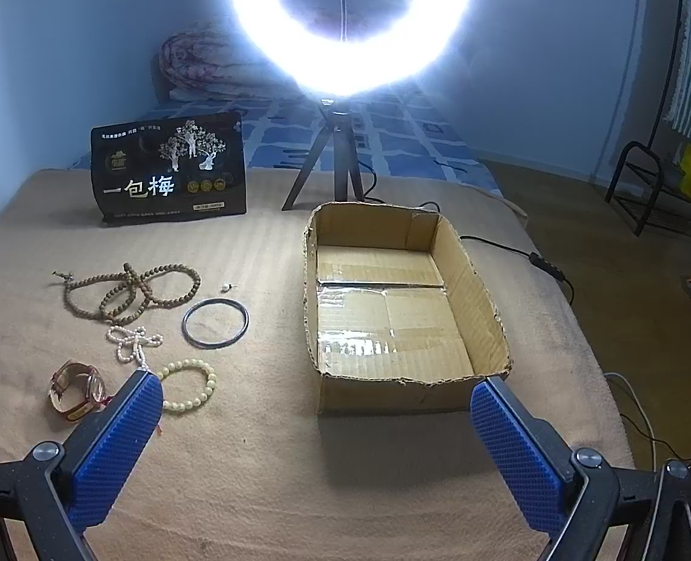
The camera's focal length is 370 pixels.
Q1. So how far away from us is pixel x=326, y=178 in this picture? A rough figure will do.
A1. About 26 inches

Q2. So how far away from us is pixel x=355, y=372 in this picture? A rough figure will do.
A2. About 14 inches

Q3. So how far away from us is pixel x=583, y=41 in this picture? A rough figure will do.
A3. About 52 inches

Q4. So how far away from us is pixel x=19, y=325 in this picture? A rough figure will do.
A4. About 13 inches

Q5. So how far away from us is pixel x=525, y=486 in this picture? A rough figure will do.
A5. About 3 inches

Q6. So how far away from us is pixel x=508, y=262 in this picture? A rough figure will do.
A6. About 21 inches

